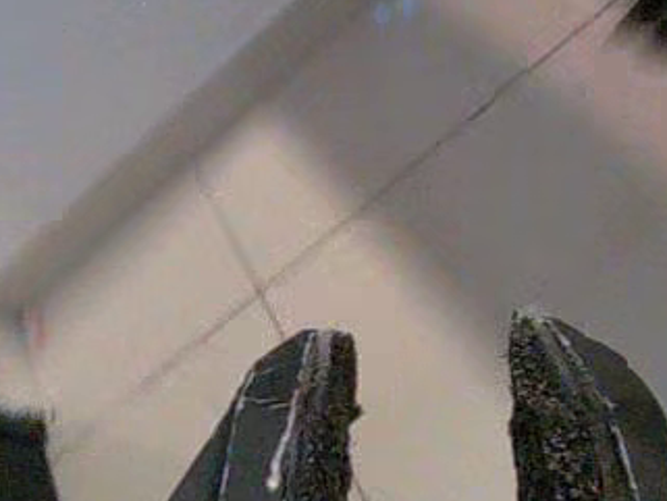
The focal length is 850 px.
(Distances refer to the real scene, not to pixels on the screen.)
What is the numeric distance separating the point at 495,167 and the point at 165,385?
48.3cm

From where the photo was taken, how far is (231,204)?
1104 mm

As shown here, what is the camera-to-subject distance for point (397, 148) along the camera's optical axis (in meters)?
1.005

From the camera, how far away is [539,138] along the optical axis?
924mm

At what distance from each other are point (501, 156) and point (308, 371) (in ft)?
2.858

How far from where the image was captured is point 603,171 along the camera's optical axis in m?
0.885

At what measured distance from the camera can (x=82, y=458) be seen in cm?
107.0

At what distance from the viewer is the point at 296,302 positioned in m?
1.002

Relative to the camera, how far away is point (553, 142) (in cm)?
91.5

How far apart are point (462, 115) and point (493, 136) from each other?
5.0 centimetres

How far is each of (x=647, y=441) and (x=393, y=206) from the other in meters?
0.907

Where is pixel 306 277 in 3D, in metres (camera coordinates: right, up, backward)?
(-0.034, -0.032, -1.007)

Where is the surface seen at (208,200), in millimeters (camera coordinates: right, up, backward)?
(-168, 67, -1127)

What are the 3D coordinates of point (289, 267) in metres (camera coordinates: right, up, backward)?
(-0.055, -0.020, -1.024)

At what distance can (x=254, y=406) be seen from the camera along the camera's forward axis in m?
0.087

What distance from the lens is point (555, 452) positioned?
83 mm
